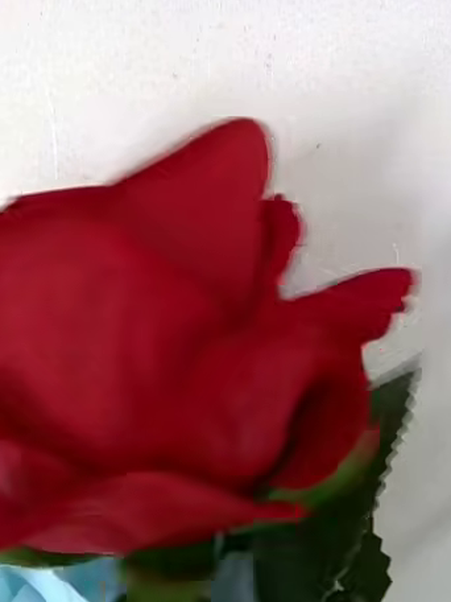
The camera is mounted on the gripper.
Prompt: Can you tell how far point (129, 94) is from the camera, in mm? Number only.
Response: 117

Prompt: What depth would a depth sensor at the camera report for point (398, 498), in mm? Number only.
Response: 133

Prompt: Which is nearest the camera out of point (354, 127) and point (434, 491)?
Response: point (354, 127)

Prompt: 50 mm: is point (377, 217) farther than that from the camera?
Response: yes

